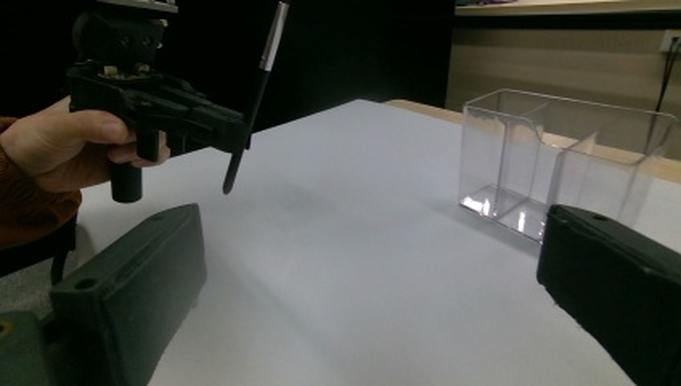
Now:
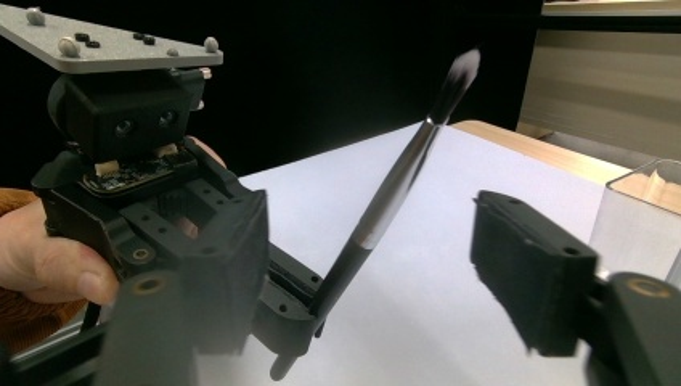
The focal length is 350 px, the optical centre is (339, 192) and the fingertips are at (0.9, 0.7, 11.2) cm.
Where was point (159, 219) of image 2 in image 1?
[150, 95]
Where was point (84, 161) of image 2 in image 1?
[95, 67]
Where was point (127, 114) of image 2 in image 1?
[128, 32]
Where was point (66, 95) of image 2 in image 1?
[90, 20]
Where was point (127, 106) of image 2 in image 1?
[128, 27]
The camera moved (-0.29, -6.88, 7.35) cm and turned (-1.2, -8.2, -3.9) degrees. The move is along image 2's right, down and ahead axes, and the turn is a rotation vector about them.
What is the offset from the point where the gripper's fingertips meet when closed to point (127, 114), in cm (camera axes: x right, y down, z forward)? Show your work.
Match in image 1: (128, 32)
Lens distortion: small
With the camera's turn undone = (128, 32) rotated by (1.2, 8.2, 3.9) degrees = (200, 23)
Shift in y = 23 - 114 = -91 px
Pixels from centre = 23 - 192 = -169 px
Depth = (focal length · move down - pixels from centre · move ahead) / shift = (350 · (-6.88) - (-169) · 7.35) / (-91) = (-2408 - (-1242.15)) / (-91) = -1165.85 / (-91) = 12.8 cm
Right of the camera = (x - centre x) · depth / focal length = (127 - 339) · 12.8 / 350 = -7.8 cm
Down from the camera = (y - centre y) · depth / focal length = (114 - 192) · 12.8 / 350 = -2.9 cm
From the fingertips = (right, down, depth) - fingertips = (-7.8, -2.9, 12.8) - (0.9, 0.7, 11.2) = (-8.7, -3.6, 1.6) cm
Between the fingers? no
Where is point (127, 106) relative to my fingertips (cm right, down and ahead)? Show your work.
Match in image 1: (128, 27)
Lens distortion: small
With the camera's turn undone = (128, 27) rotated by (1.2, 8.2, 3.9) degrees = (200, 18)
Shift in y = 18 - 106 = -88 px
Pixels from centre = 18 - 192 = -174 px
Depth = (focal length · move down - pixels from centre · move ahead) / shift = (350 · (-6.88) - (-174) · 7.35) / (-88) = (-2408 - (-1278.9)) / (-88) = -1129.1 / (-88) = 12.8 cm
Right of the camera = (x - centre x) · depth / focal length = (127 - 339) · 12.8 / 350 = -7.8 cm
Down from the camera = (y - centre y) · depth / focal length = (106 - 192) · 12.8 / 350 = -3.1 cm
From the fingertips = (right, down, depth) - fingertips = (-7.8, -3.1, 12.8) - (0.9, 0.7, 11.2) = (-8.7, -3.8, 1.6) cm
Between the fingers? no
